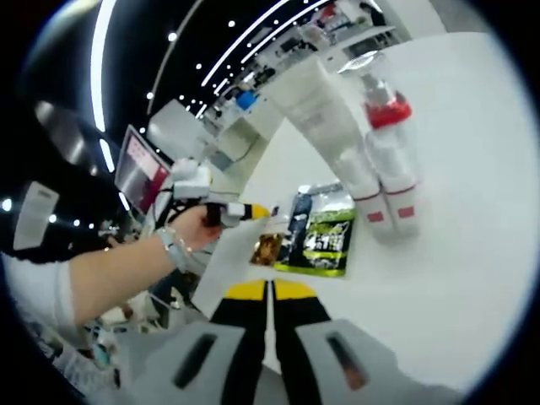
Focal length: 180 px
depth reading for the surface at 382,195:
12.2 cm
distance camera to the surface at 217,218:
28.8 cm
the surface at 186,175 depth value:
26.8 cm
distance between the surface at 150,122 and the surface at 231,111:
214.5 cm
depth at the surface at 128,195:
58.3 cm
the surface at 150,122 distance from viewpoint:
320.8 cm
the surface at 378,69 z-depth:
7.8 cm
